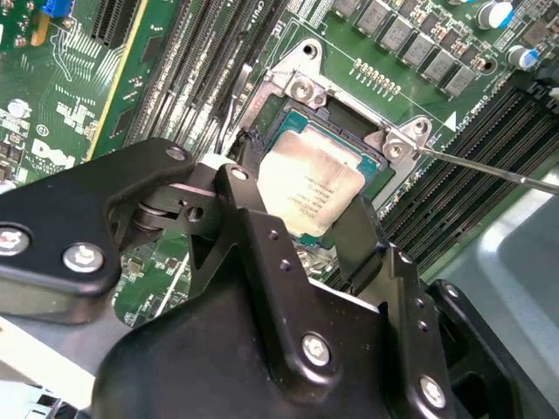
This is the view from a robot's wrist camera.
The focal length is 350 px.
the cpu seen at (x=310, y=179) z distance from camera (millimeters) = 151
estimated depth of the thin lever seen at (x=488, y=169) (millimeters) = 109
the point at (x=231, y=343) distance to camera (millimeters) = 64
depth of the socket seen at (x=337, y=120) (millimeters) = 144
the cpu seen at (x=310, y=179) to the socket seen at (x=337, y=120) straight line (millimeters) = 27
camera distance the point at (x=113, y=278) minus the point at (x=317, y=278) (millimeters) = -125
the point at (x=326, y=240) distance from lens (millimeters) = 173
